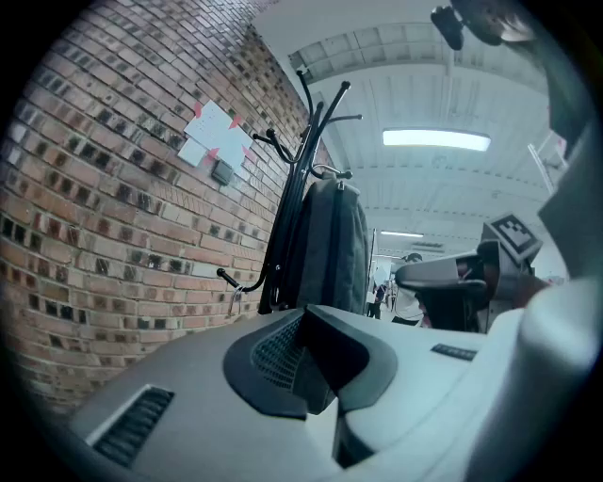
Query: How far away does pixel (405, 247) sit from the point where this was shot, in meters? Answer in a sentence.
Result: Relative to the camera, pixel (405, 247) sits at a depth of 3.610m.
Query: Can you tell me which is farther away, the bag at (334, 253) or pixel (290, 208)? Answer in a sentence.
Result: Between the bag at (334, 253) and pixel (290, 208), the object deeper in the scene is pixel (290, 208).
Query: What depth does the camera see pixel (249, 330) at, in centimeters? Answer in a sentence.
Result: Pixel (249, 330) is at a depth of 7.0cm.
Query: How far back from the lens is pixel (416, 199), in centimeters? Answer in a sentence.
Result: Looking through the camera, pixel (416, 199) is about 237.3cm away.
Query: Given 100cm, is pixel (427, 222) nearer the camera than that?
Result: no
